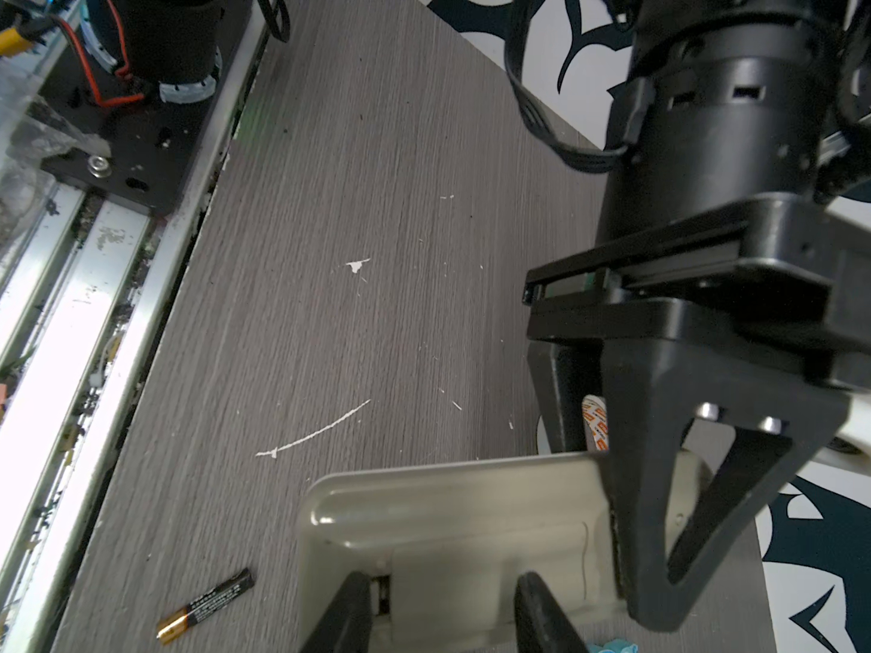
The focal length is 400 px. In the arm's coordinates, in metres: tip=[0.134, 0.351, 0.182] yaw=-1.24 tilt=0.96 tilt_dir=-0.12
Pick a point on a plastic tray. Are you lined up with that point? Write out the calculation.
Plastic tray: at (457, 515)
Going straight down, the gripper lands at: (427, 590)
Error right in the picture ≈ 0.006 m
Error up in the picture ≈ 0.016 m
Picture right, in the arm's axes = (cos(yaw), sin(yaw)) = (cos(-1.24), sin(-1.24)) = (0.325, -0.946)
Picture up, in the arm's axes = (-sin(yaw), cos(yaw)) = (0.946, 0.325)
Move = error right × picture right + error up × picture up = 0.006 × (0.325, -0.946) + 0.016 × (0.946, 0.325) = (0.017, 0.000) m
New position = tip + move = (0.134, 0.351) + (0.017, 0.000) = (0.151, 0.351) m
Distance to move = √(0.017² + 0.000²) = 0.017 m
Lined up (within 0.02 m)? 0.017 < 0.02, so yes
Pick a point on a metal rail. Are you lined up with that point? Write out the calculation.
Metal rail: at (54, 347)
Going straight down, the gripper lands at: (427, 590)
Error right in the picture ≈ -0.120 m
Error up in the picture ≈ 0.094 m
Picture right, in the arm's axes = (cos(yaw), sin(yaw)) = (cos(-1.24), sin(-1.24)) = (0.325, -0.946)
Picture up, in the arm's axes = (-sin(yaw), cos(yaw)) = (0.946, 0.325)
Move = error right × picture right + error up × picture up = -0.120 × (0.325, -0.946) + 0.094 × (0.946, 0.325) = (0.050, 0.144) m
New position = tip + move = (0.134, 0.351) + (0.050, 0.144) = (0.184, 0.495) m
Distance to move = √(0.050² + 0.144²) = 0.152 m
Lined up (within 0.02 m)? 0.152 ≥ 0.02, so no
